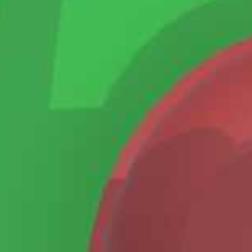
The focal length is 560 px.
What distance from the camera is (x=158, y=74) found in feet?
0.54

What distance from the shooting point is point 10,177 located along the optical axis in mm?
157

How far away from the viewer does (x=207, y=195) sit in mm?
158

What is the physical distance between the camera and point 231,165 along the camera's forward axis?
0.16 metres

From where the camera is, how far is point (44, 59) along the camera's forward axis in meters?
0.16

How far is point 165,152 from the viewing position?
14.1cm
